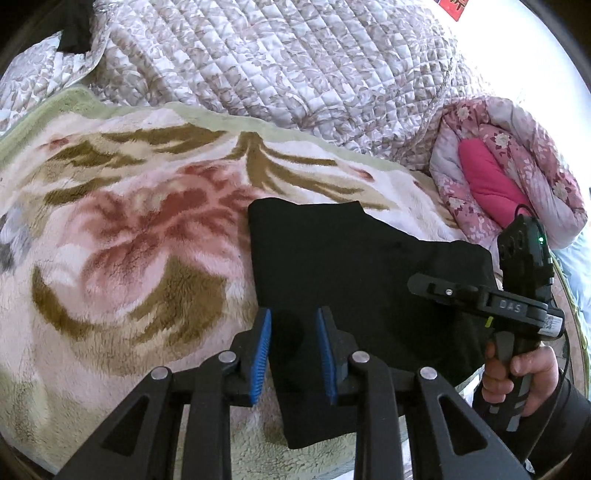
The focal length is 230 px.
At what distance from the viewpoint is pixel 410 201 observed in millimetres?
380

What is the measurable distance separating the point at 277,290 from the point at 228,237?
60mm

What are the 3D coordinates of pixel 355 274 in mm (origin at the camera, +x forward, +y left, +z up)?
(197, -56, -19)

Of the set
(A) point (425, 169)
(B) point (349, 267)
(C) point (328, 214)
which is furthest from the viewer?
(A) point (425, 169)

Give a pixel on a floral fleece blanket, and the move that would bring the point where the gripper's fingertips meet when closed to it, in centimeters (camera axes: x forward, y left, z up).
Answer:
(122, 236), offset (2.5, 14.7, 5.0)

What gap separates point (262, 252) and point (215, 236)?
0.131 ft

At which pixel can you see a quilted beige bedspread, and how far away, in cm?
(280, 62), 31.9 cm

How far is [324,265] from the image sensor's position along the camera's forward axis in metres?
0.191

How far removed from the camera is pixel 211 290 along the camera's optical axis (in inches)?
5.87

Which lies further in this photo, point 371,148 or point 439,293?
point 371,148

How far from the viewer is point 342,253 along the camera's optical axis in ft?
0.682

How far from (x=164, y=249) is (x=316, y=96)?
40.1cm

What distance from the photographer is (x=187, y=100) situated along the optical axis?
0.313 m

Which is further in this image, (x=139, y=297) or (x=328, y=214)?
(x=328, y=214)

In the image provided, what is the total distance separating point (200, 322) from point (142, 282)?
54 millimetres

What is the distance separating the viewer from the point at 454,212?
44.5 centimetres

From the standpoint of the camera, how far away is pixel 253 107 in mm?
363

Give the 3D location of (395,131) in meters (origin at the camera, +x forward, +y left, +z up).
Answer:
(0.454, -0.250, 0.296)

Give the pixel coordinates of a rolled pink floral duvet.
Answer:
(510, 170)

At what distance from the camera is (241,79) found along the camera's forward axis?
12.48 inches
